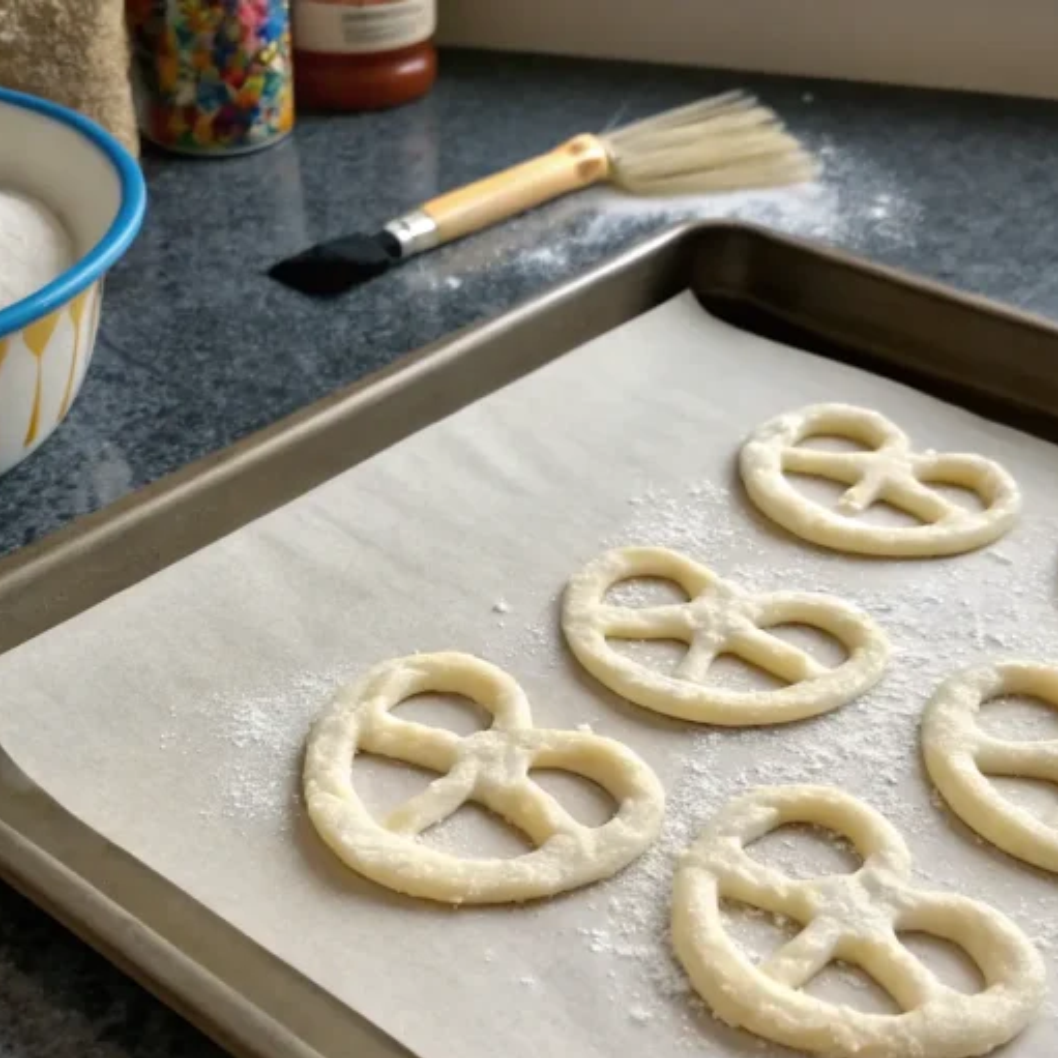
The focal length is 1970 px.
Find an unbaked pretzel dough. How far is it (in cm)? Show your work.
Pixel: (847, 936)
Edge pixels: (678, 868), (1034, 1017)
Size in pixels = √((1034 - 678)² + (1017 - 868)²) = 386 px
Physical size ≈ 8.7 cm
Distance from the camera = focal length · physical size / size in pixels = 1970 · 8.7 / 386 = 44.4 cm
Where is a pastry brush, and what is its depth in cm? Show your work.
Pixel: (568, 168)
Edge pixels: (270, 270), (783, 125)
Size in pixels = √((783 - 270)² + (270 - 125)²) = 533 px
Physical size ≈ 19.7 cm
Distance from the camera = focal length · physical size / size in pixels = 1970 · 19.7 / 533 = 72.8 cm
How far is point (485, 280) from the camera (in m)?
0.673
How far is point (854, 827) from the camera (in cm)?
47.3
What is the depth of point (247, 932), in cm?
44.9
